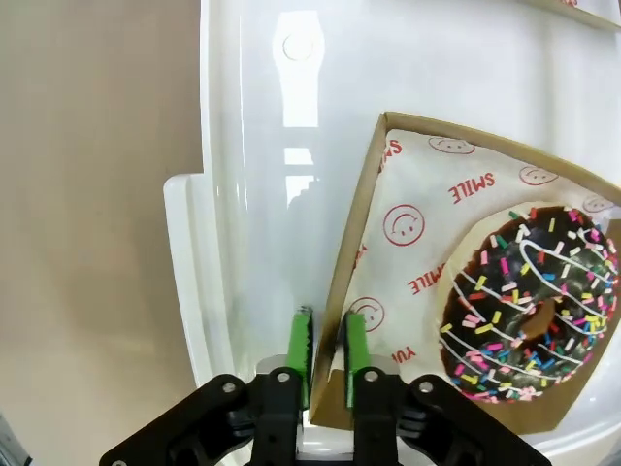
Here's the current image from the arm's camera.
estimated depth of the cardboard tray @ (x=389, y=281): 15 cm.
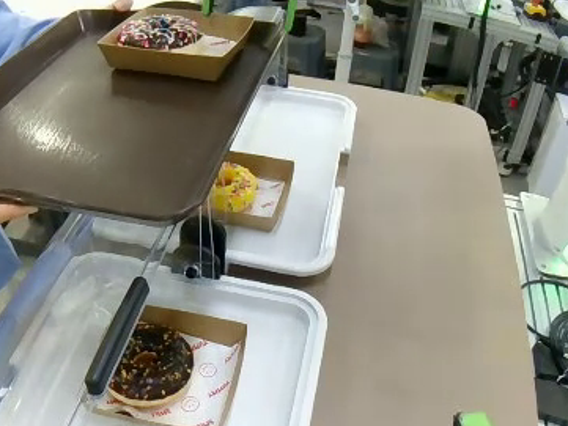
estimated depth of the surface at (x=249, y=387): 58 cm.
